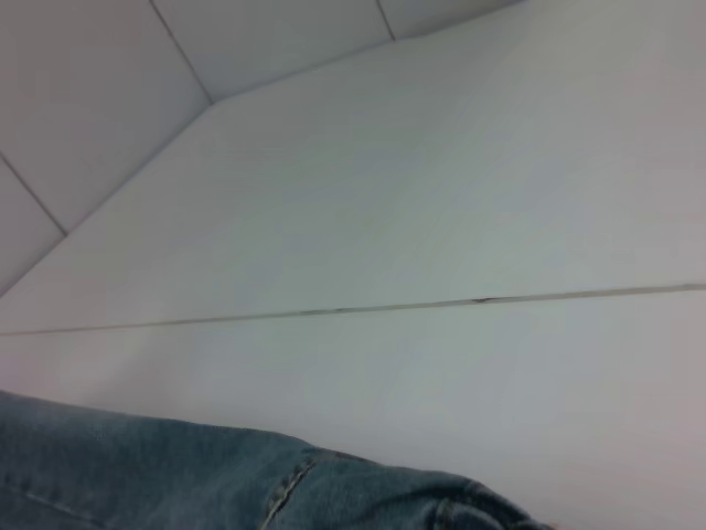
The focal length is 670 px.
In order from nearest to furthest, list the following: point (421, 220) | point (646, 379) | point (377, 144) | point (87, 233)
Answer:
point (646, 379) → point (421, 220) → point (377, 144) → point (87, 233)

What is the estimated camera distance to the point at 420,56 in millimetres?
896

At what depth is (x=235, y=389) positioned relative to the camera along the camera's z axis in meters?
0.46

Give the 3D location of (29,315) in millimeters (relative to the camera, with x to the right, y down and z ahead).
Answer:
(-389, 57, 792)

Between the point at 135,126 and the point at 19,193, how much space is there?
0.21 meters

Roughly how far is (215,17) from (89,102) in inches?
9.50

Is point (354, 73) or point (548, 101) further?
point (354, 73)

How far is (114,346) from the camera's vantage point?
61.5cm

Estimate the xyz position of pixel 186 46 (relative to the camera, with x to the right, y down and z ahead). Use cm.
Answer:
(-28.6, -36.3, 111.2)

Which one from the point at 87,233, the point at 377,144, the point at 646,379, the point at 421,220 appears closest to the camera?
the point at 646,379

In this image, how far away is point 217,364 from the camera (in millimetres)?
498

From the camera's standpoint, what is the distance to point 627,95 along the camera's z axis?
0.54m

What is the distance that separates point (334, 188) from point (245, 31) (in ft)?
1.70

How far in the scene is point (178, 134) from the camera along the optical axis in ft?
3.67

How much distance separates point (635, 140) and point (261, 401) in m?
0.32

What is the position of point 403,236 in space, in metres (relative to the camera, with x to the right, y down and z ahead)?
(0.034, -0.023, 0.524)

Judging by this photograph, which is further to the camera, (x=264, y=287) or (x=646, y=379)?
(x=264, y=287)

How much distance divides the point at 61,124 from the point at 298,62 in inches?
14.54

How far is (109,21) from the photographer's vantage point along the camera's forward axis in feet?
3.29

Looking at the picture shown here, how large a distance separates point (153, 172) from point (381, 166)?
1.706ft

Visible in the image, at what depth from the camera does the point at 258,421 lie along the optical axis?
16.47 inches

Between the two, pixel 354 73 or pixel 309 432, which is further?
pixel 354 73

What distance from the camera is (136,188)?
1024 mm
